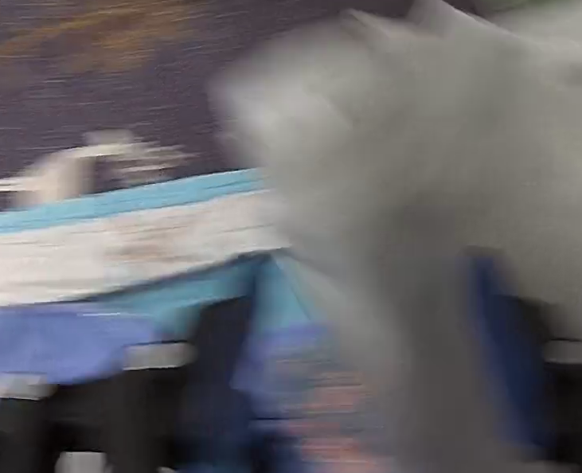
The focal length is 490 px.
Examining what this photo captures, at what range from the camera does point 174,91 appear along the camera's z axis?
72.2 centimetres

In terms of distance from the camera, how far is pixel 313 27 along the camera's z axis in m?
0.77

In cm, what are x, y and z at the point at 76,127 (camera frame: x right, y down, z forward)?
(-33.5, -14.9, 69.2)

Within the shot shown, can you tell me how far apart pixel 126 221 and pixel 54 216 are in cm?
10.4

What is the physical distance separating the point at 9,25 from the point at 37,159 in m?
0.29

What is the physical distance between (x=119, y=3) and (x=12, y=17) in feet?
0.71

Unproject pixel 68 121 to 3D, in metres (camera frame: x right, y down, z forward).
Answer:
(-0.352, -0.160, 0.698)

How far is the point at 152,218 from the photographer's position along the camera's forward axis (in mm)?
597

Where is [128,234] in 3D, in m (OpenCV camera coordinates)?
(-0.198, 0.004, 0.579)

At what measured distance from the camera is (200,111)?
708 millimetres

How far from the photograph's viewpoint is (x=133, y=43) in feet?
2.44

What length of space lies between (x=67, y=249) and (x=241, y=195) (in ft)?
0.77

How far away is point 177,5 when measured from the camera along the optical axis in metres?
0.75

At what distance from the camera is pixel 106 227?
0.58 m

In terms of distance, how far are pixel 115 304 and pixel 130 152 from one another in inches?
9.46

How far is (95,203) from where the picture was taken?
0.60 metres

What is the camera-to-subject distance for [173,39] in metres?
0.75
